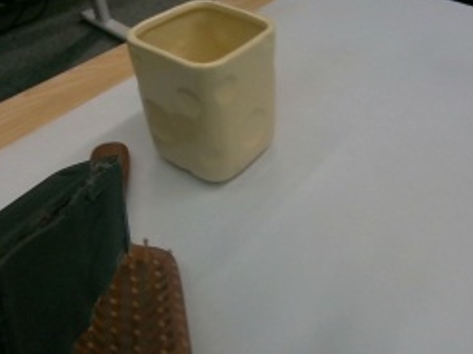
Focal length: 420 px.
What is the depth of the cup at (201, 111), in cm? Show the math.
True size ~ 13.6 cm
Endpoints: (201, 0), (201, 178)
Size in the image = 178 - 0 = 178 px
Distance from the camera = focal length * true size / size in the image = 420 * 13.6 / 178 = 32.1 cm
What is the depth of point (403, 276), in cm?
27.4
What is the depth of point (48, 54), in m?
1.618
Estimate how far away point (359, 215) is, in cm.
31.0
